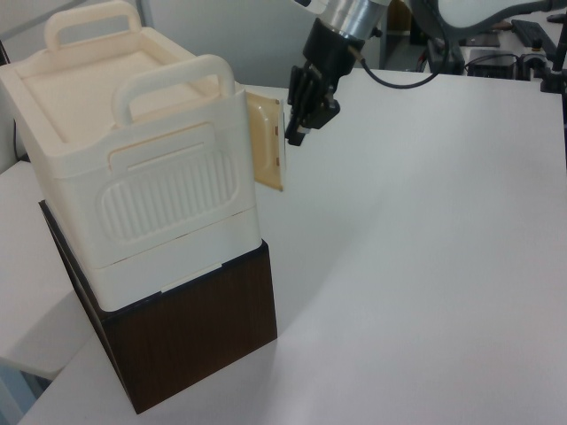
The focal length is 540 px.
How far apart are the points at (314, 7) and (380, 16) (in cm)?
8.7
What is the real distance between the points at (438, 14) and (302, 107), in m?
0.24
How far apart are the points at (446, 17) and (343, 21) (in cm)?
13.8
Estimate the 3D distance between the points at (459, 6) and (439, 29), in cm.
3.4
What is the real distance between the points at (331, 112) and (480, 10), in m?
0.23
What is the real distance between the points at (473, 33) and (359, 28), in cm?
14.3
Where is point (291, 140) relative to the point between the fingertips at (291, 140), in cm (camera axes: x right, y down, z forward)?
0.0, 0.2, -1.7
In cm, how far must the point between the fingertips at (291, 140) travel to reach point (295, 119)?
3.2
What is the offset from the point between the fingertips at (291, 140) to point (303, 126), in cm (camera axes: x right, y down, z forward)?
1.8, -1.6, -3.7
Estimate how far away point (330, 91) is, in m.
0.75
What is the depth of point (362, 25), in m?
0.70
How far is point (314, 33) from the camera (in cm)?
73.2
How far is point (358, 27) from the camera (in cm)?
69.7
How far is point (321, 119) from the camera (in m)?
0.76
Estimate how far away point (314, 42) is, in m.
0.73
